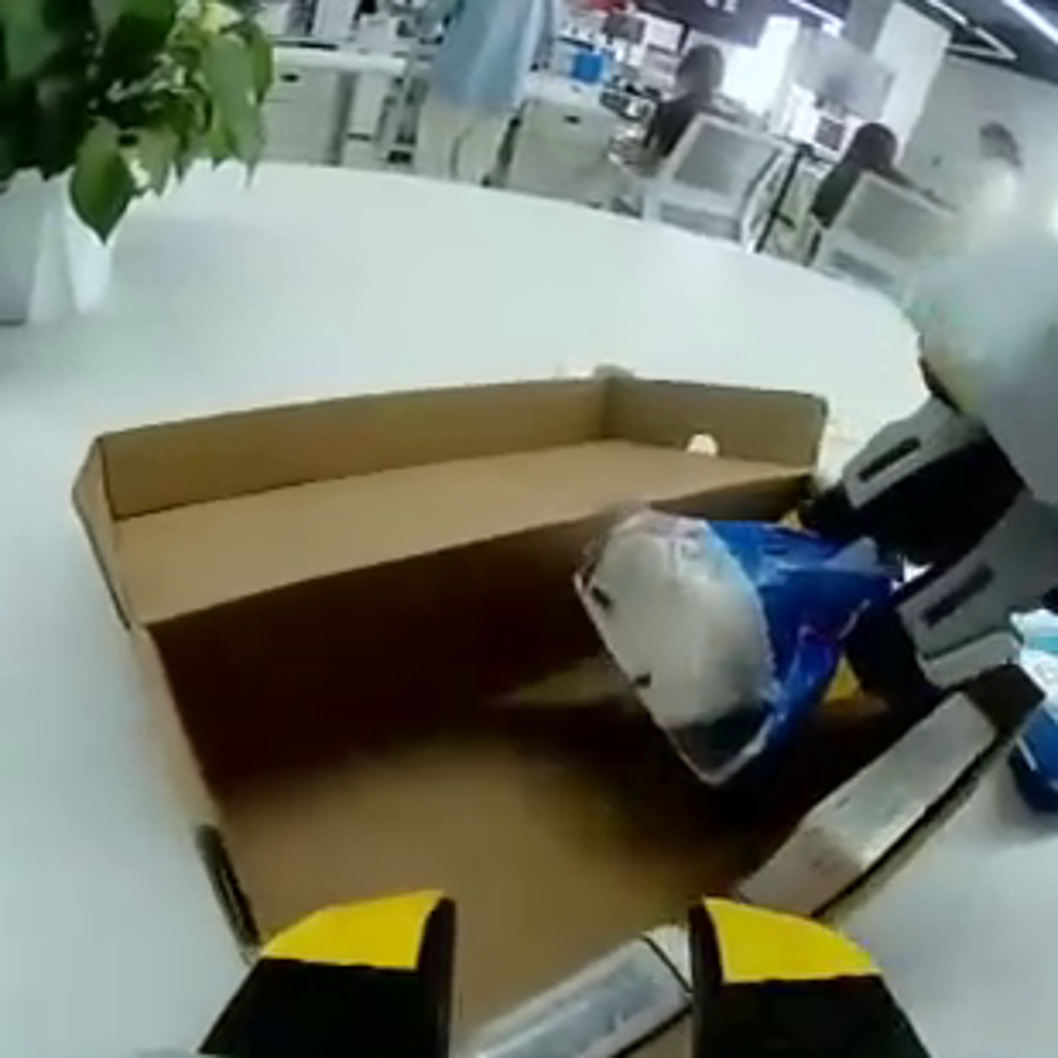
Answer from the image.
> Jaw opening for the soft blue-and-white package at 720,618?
3.3 inches
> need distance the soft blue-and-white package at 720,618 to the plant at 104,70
18.9 inches
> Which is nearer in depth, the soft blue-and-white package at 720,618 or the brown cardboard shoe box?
The soft blue-and-white package
